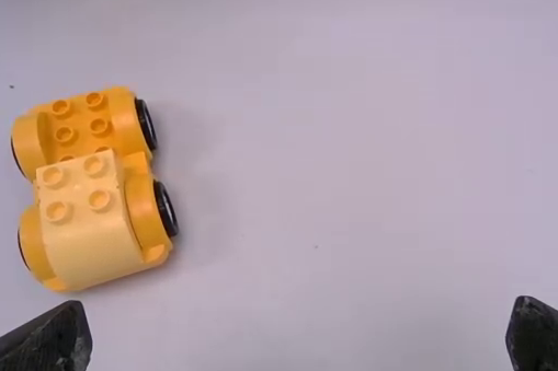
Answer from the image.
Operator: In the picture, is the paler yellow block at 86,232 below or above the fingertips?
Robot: In the picture, the paler yellow block at 86,232 is above the fingertips.
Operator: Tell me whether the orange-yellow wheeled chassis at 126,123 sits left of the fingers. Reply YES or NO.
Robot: YES
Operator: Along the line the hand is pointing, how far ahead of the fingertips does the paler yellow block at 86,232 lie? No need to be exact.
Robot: Looks like 7 centimeters.
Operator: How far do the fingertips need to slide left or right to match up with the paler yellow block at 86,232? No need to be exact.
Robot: 8 centimeters to the left or so.
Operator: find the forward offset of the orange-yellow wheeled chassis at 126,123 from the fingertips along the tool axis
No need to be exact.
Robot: Estimated 12 centimeters.
